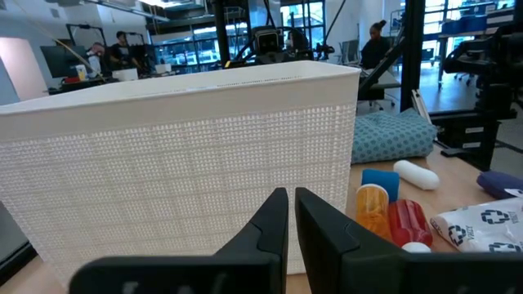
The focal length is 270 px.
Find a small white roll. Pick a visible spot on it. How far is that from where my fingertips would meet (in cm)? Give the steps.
Where the fingertips would meet: pixel (288, 195), depth ≈ 11.0 cm
Small white roll: pixel (418, 175), depth ≈ 43.9 cm
Forward = object depth - fingertip depth = 43.9 - 11.0 = 32.9 cm
Right of the fingertips ≈ 24.9 cm
Down from the fingertips ≈ 2.5 cm
Total distance = sqrt(forward^2 + right^2 + down^2) = sqrt(32.9^2 + 24.9^2 + 2.5^2) = 41.3 cm
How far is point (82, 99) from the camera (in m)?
0.40
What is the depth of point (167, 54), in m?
5.00
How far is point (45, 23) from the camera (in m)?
4.17
